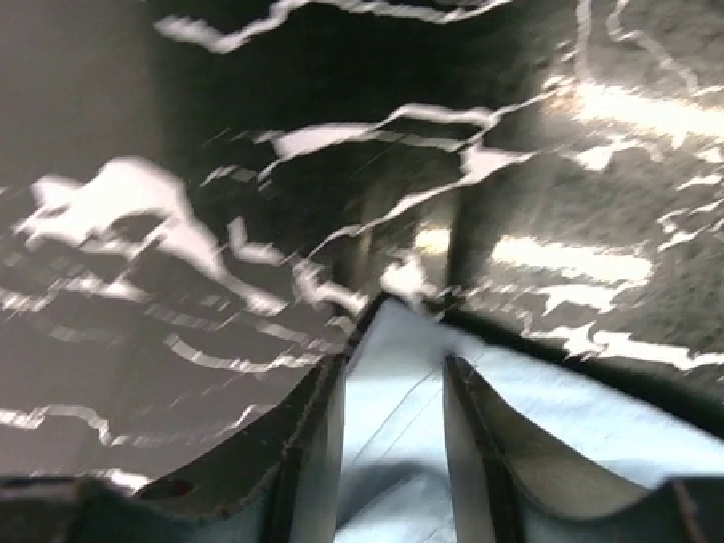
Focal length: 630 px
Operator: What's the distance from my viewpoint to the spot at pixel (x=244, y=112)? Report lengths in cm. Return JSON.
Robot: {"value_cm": 11.4}
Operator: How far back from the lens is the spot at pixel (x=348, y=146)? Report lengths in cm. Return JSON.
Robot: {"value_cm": 11.7}
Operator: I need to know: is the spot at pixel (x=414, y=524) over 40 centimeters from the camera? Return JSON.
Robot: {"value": false}
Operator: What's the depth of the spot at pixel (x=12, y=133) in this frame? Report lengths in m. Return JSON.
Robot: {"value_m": 0.122}
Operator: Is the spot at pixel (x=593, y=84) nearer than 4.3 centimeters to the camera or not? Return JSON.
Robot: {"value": false}
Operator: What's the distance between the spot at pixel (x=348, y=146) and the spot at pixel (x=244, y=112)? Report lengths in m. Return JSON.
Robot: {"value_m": 0.019}
